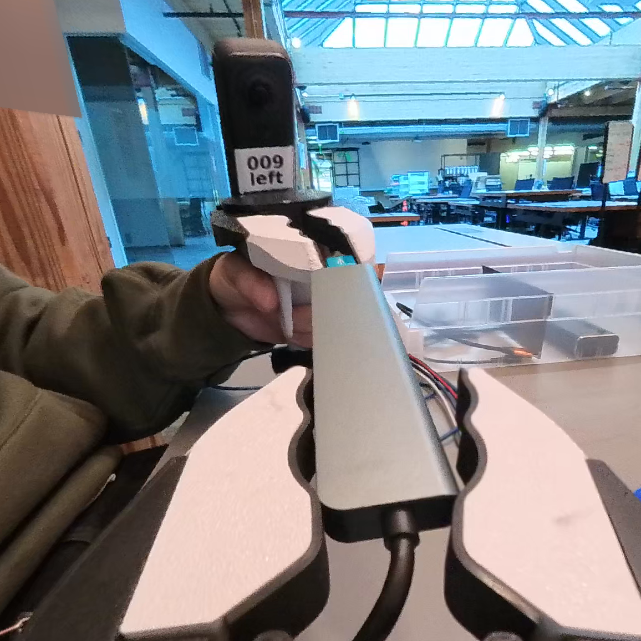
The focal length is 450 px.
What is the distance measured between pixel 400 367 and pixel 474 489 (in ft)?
0.159

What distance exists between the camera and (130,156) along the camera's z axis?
5.743 metres

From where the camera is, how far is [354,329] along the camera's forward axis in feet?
0.472

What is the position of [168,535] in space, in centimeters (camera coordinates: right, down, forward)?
(-2.5, 3.7, 7.4)

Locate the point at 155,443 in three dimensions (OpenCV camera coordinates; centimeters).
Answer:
(-22.7, 17.9, 64.7)

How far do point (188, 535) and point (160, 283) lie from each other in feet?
1.077

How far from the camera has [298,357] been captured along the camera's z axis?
359 mm

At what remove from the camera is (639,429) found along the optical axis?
309 millimetres

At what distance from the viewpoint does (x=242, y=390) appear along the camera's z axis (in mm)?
452

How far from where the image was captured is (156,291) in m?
0.374

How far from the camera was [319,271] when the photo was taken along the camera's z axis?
194mm

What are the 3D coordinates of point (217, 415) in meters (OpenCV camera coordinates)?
(-0.088, 0.087, 0.398)

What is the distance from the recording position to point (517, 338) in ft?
1.475

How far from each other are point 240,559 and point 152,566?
0.014m

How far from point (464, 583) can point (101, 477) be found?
0.339 meters

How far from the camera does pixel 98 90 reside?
5.585 m
